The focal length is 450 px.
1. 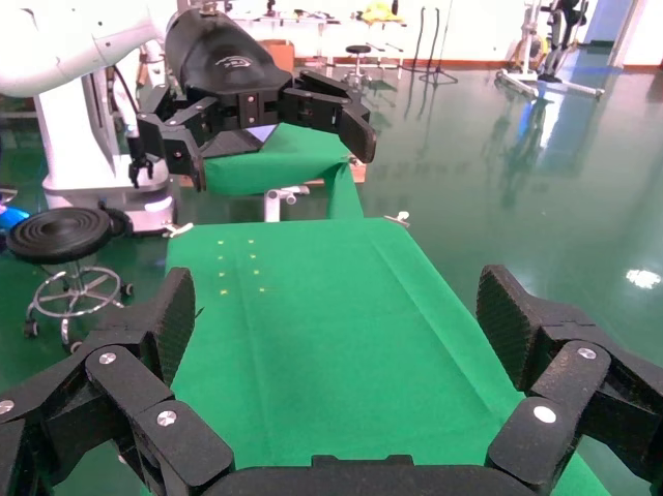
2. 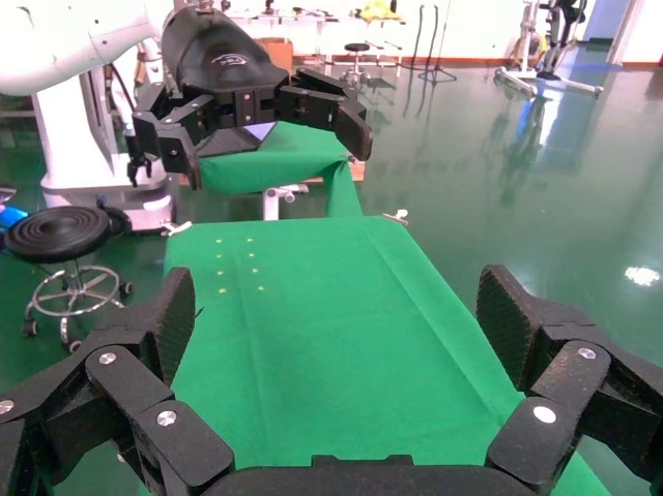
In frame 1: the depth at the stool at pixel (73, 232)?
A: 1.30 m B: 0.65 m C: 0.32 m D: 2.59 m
A
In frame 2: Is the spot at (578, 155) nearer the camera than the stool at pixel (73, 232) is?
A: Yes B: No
B
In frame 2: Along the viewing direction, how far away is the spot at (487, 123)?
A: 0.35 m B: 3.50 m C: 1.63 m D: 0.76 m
B
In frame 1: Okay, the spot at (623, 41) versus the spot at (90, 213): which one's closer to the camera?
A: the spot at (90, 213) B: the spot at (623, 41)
A
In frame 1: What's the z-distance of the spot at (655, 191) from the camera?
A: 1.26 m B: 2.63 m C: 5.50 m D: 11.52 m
B
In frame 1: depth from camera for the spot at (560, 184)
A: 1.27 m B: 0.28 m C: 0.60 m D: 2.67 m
D
